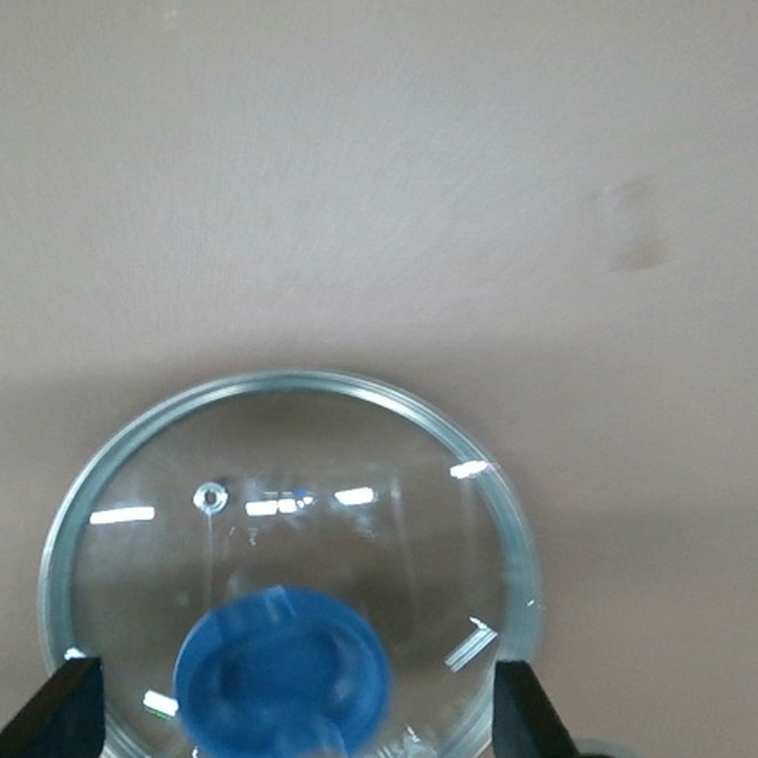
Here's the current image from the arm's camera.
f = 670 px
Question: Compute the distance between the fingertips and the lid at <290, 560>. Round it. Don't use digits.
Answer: seven centimetres

